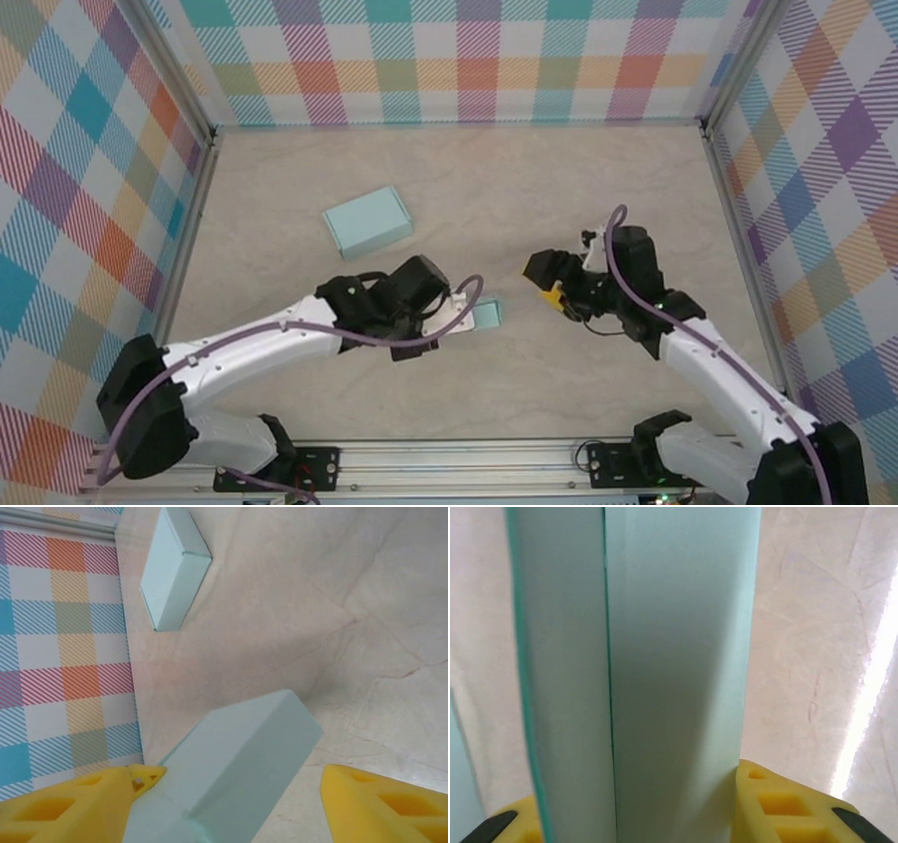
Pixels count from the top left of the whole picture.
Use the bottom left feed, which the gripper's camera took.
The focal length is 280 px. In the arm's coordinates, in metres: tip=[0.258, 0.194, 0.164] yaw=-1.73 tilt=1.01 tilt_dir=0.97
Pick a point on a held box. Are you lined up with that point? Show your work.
Held box: pixel (238, 773)
Spot straight below the gripper: (418, 715)
Gap right in the image ~ -0.046 m
Gap up in the image ~ -0.026 m
Image right, in the arm's axes = (cos(yaw), sin(yaw)) = (cos(-1.73), sin(-1.73)) = (-0.159, -0.987)
Image up, in the arm's axes = (-sin(yaw), cos(yaw)) = (0.987, -0.159)
Move = gap right * image right + gap up * image up = -0.046 * (-0.159, -0.987) + (-0.026) * (0.987, -0.159) = (-0.018, 0.050) m
New position = tip + move = (0.258, 0.194) + (-0.018, 0.050) = (0.240, 0.244) m
Length of the move = sqrt((-0.018)**2 + 0.050**2) = 0.053 m
Lined up (within 0.02 m)? 0.053 >= 0.02, so no
